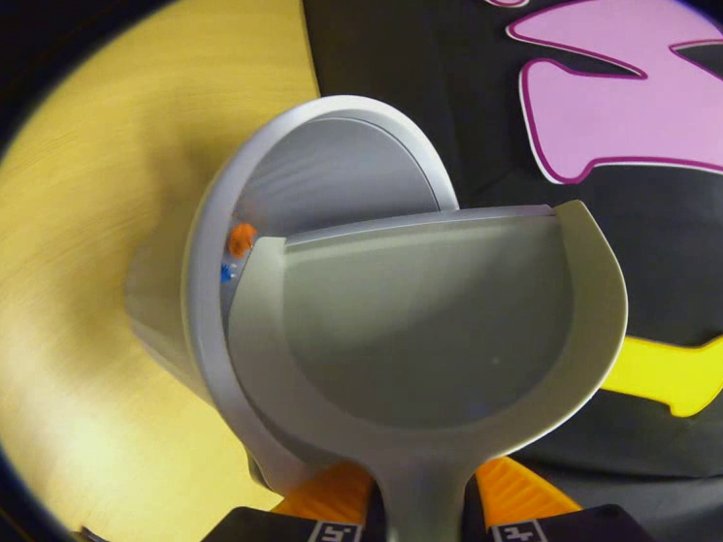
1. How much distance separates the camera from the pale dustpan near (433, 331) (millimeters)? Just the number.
149
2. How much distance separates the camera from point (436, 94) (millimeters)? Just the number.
307
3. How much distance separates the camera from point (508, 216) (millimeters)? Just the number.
157
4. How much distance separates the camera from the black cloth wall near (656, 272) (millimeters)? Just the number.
232
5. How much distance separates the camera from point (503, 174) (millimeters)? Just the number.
307
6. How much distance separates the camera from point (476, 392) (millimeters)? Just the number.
131
